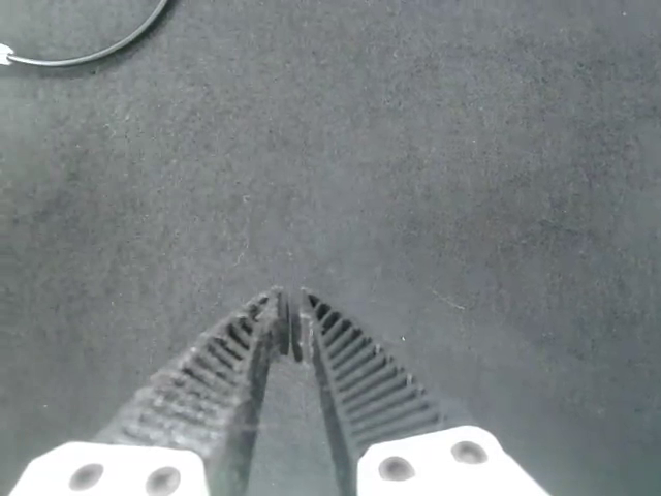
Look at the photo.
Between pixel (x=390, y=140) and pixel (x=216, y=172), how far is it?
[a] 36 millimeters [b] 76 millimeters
b

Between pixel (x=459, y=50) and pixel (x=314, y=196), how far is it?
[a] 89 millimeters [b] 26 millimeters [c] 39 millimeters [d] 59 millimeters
a

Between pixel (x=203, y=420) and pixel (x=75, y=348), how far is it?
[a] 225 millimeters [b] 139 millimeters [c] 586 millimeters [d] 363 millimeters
b

